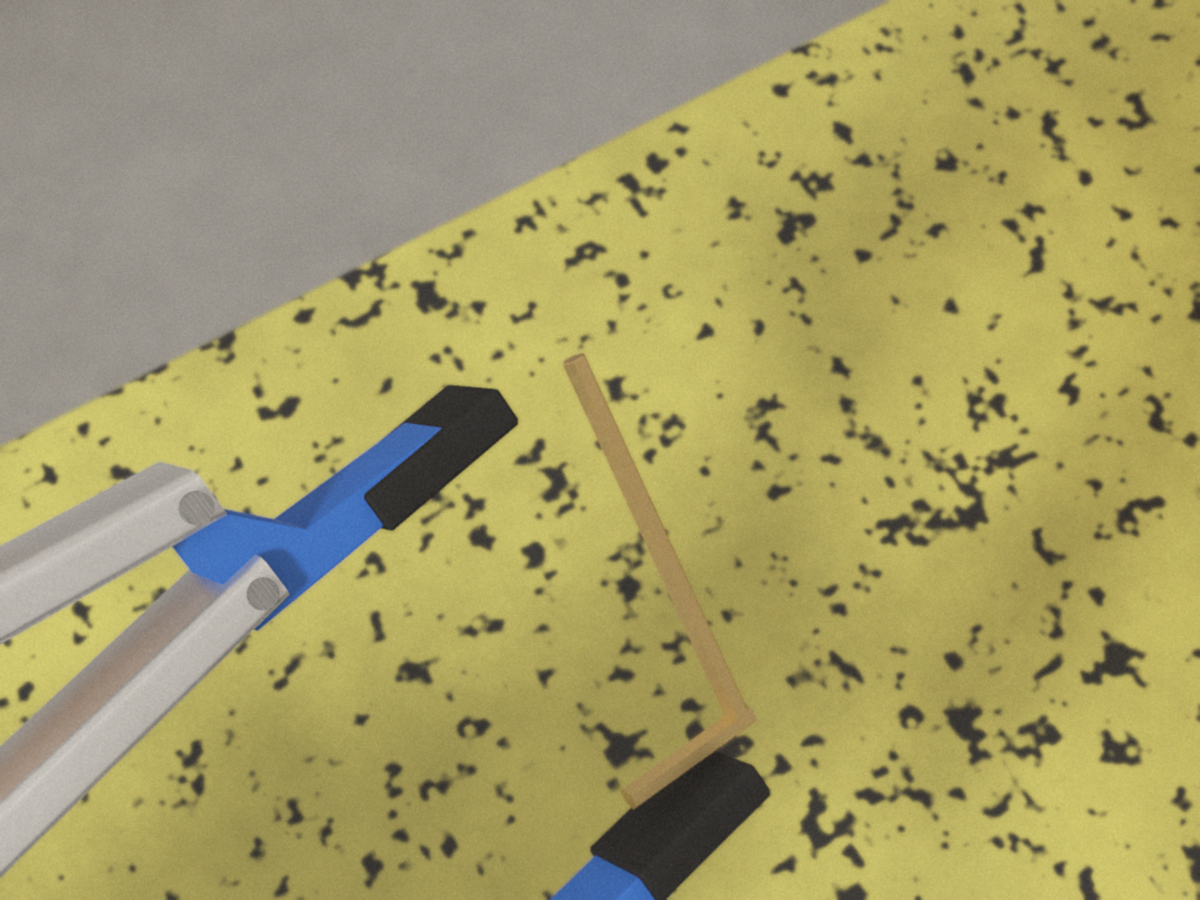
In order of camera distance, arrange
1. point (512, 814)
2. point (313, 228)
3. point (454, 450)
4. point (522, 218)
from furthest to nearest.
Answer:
point (313, 228) > point (522, 218) > point (512, 814) > point (454, 450)

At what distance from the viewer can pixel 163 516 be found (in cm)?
26.2

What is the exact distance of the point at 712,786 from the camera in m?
0.311

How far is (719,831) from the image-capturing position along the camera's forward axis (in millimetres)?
308

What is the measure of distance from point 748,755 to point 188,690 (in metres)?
0.308

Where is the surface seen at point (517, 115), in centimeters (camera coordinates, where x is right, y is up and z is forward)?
(-6.9, 27.9, 164.7)

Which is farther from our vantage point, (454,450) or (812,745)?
(812,745)

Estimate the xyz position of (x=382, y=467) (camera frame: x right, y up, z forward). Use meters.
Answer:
(-0.031, -0.002, 0.281)

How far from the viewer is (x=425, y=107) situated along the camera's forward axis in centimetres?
165.0

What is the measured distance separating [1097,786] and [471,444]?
323 millimetres

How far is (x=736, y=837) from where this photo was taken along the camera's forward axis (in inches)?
21.33

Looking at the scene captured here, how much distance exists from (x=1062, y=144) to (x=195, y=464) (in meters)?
0.296

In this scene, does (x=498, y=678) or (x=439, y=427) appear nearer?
(x=439, y=427)

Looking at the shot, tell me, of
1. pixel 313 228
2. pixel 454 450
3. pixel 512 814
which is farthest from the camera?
pixel 313 228

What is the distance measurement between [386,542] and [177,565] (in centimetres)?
6.1

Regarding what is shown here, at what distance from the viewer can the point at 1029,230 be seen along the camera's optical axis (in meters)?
0.629

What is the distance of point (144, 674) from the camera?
0.857 ft

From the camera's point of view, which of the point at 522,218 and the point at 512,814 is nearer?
the point at 512,814

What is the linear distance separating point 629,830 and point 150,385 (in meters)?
0.331

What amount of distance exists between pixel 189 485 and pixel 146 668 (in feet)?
0.082

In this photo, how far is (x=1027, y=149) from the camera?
0.643 metres

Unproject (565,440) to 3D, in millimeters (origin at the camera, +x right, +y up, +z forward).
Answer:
(-10, 3, 595)

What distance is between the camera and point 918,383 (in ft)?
1.984
